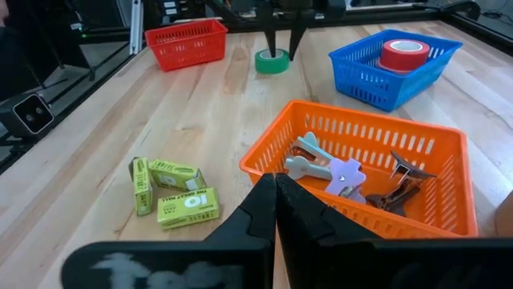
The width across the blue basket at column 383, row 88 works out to 173 mm.
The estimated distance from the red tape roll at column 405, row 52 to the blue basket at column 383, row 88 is 83 mm.
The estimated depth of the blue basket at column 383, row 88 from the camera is 327 mm.
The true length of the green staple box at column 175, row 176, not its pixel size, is 54 mm.
